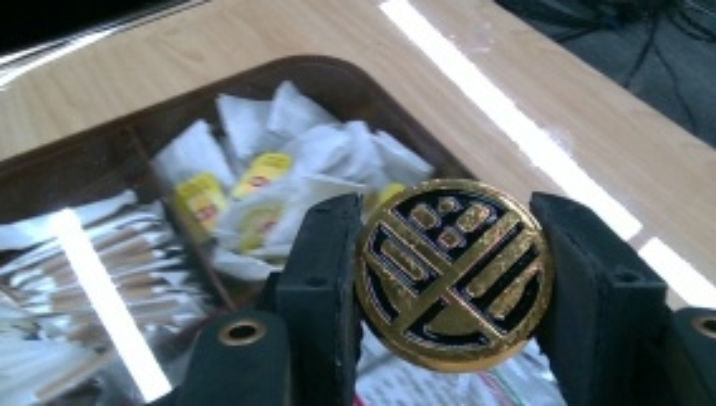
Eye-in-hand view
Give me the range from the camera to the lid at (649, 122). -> Roughly 0.381 metres
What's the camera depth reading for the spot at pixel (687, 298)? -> Roughly 0.291 metres
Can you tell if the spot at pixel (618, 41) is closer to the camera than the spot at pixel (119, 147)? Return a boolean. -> False
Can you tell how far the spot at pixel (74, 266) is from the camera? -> Roughly 0.265 metres
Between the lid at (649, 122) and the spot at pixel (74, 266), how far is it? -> Roughly 0.372 metres
